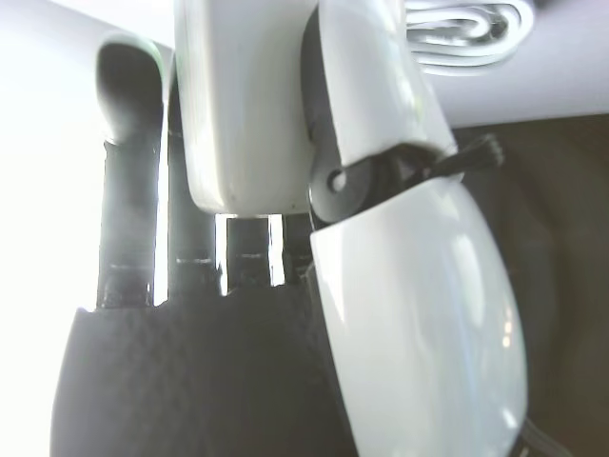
The spot at (493, 38) or the spot at (513, 142): which one is farther away from the camera?
A. the spot at (493, 38)
B. the spot at (513, 142)
Answer: B
How far is the spot at (493, 38) located from the spot at (447, 38)?
A. 0.035 metres
B. 0.020 metres
Answer: A
Give the depth of the spot at (447, 38) relative to the camera.
A. 0.236 metres
B. 0.886 metres
C. 0.458 metres
Answer: A
What is the distance between the camera and the spot at (476, 42)?
A. 0.236 metres
B. 1.356 metres
C. 0.757 metres
D. 0.422 metres
Answer: A
